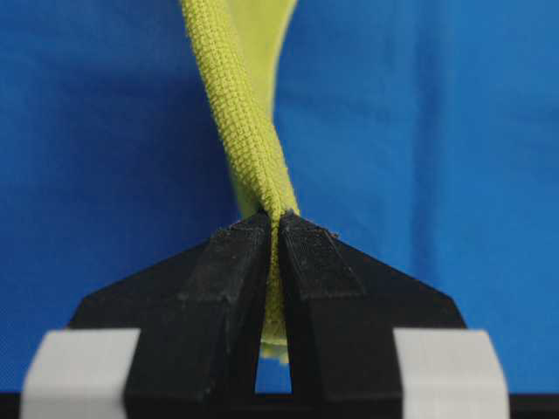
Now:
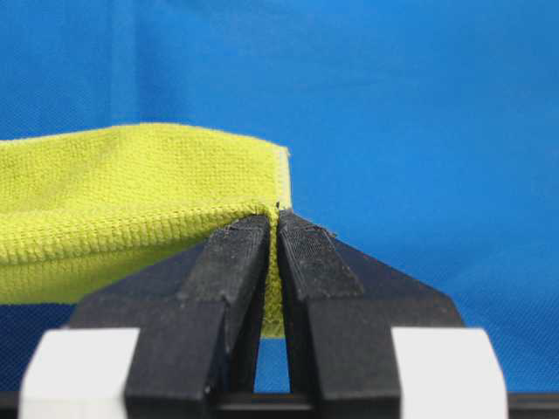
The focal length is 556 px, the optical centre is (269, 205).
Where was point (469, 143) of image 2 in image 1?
out of view
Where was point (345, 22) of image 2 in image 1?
out of view
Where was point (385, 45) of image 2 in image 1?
out of view
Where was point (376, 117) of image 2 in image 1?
out of view
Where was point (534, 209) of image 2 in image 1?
out of view
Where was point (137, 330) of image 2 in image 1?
on the gripper
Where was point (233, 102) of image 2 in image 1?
out of view
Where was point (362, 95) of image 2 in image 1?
out of view
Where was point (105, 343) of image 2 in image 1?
on the gripper
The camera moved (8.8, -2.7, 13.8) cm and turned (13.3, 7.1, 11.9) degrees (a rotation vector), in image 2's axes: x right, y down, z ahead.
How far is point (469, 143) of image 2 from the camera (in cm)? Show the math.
In image 1: out of view, so can't triangulate
Estimated depth ≈ 26.7 cm
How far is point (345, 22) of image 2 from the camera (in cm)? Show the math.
In image 1: out of view, so can't triangulate
Estimated depth ≈ 29.0 cm
